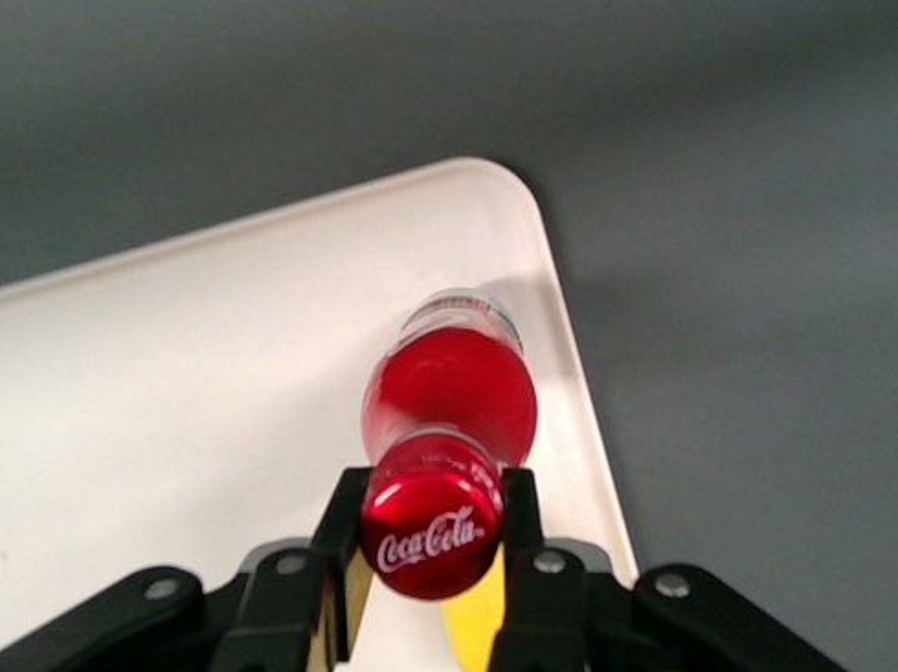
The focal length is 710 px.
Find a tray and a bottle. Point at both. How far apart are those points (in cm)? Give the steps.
Tray: at (116, 415), depth ≈ 34.6 cm
Bottle: at (450, 403), depth ≈ 17.8 cm
Gap across the image ≈ 17.4 cm
Depth gap = 34.6 - 17.8 = 16.8 cm
Total distance = √(gap across the image² + depth gap²) = √(17.4² + 16.8²) = 24.2 cm
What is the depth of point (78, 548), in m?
0.350
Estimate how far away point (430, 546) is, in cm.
13.0
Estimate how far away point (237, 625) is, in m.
0.091
